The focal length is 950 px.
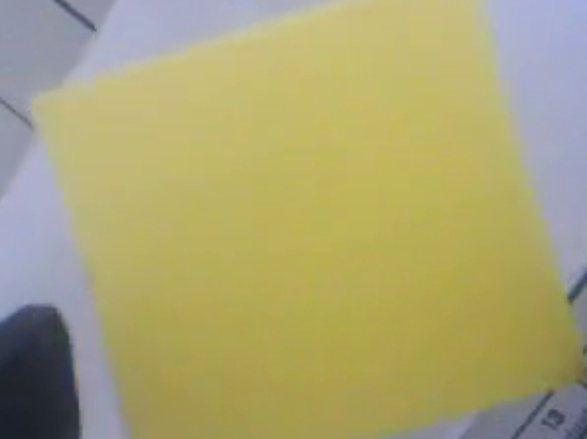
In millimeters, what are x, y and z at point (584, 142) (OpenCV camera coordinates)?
(57, -15, 184)

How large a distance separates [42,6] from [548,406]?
12.7cm

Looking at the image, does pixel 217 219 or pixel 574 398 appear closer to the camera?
pixel 217 219

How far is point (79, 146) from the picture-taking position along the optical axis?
0.13 metres

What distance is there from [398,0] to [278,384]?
54mm

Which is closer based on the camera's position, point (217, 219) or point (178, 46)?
point (217, 219)

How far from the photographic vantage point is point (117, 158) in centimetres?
12.7

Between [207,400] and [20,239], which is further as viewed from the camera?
[20,239]

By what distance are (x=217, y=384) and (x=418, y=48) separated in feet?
0.17

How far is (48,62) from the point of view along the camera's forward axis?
192 mm

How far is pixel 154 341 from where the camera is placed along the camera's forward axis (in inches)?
4.98

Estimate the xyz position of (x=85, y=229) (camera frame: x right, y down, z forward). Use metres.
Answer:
(-0.027, 0.001, 0.127)

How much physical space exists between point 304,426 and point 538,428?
74mm

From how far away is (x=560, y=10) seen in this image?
18.6 cm

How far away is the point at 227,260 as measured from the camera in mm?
126

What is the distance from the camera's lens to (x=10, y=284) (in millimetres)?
190

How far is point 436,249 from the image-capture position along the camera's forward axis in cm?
12.4

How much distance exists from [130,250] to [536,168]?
91 millimetres

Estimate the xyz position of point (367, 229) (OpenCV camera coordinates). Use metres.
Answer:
(0.010, 0.001, 0.125)

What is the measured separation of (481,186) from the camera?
4.91 inches
